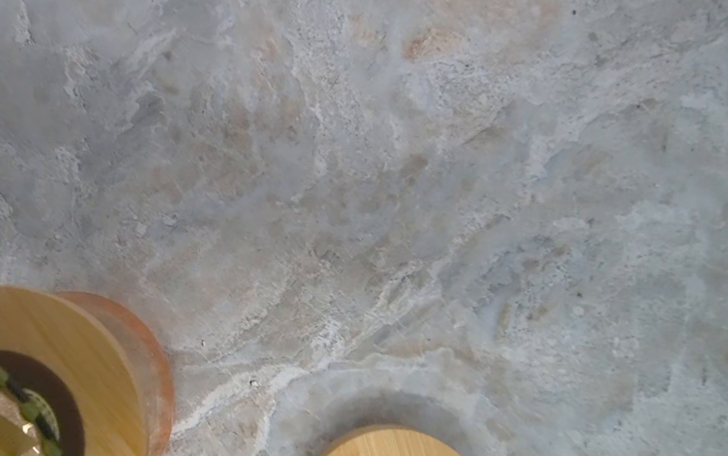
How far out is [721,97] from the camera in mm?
358

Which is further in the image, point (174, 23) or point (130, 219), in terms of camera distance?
point (174, 23)

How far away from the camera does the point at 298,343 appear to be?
0.888ft

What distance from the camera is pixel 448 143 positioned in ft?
1.022

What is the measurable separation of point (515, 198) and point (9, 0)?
0.966 feet

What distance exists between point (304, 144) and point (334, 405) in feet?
0.437

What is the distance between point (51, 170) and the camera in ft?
0.814

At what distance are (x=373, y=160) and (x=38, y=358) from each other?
0.200 meters

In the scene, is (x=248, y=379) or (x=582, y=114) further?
(x=582, y=114)

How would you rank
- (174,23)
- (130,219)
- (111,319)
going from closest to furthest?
(111,319)
(130,219)
(174,23)

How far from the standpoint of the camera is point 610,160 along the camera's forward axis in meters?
0.335

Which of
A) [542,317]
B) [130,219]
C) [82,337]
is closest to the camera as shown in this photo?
[82,337]

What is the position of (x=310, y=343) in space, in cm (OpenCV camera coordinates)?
(-2.9, 5.8, 27.3)

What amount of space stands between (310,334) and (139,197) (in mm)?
115

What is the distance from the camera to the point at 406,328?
0.947ft

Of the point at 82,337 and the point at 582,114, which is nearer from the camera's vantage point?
the point at 82,337

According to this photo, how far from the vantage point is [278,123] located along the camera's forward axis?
28.7cm

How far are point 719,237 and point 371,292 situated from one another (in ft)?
0.641

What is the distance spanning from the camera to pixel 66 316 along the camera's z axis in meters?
0.152

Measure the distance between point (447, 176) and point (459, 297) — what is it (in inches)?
2.45

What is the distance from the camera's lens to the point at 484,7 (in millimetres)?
330

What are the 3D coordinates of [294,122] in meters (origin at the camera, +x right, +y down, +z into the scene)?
(-0.041, -0.053, 0.289)

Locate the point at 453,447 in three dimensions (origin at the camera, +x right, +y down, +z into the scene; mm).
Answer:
(46, 111, 285)
